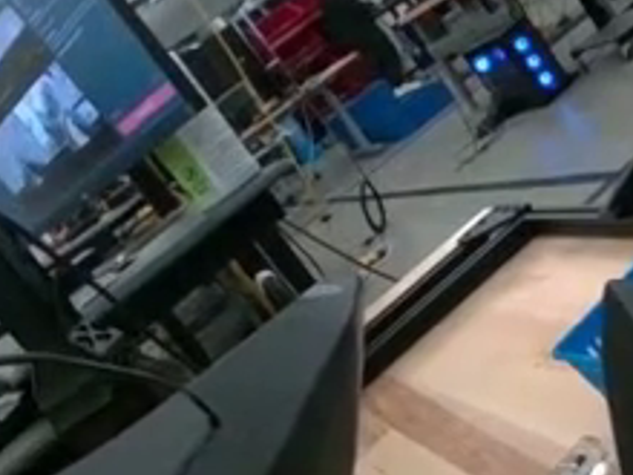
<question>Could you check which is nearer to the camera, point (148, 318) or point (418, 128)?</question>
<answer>point (148, 318)</answer>
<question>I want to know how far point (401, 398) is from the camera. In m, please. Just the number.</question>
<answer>0.729</answer>
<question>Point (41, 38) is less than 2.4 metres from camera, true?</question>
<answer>yes</answer>
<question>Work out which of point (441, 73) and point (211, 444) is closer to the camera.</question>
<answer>point (211, 444)</answer>
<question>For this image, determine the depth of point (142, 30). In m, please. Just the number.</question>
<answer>1.065</answer>
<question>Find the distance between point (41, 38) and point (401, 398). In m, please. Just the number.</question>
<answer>0.691</answer>
